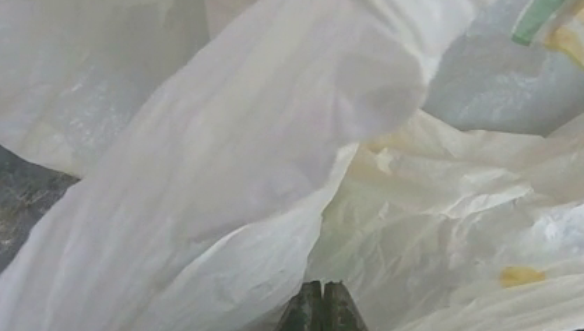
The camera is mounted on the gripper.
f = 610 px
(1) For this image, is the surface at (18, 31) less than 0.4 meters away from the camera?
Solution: Yes
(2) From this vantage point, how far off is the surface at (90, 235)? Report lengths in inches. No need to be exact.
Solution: Around 5 inches
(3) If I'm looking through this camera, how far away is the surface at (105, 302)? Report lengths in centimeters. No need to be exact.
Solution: Around 12 centimeters
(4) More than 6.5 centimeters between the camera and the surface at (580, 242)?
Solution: Yes
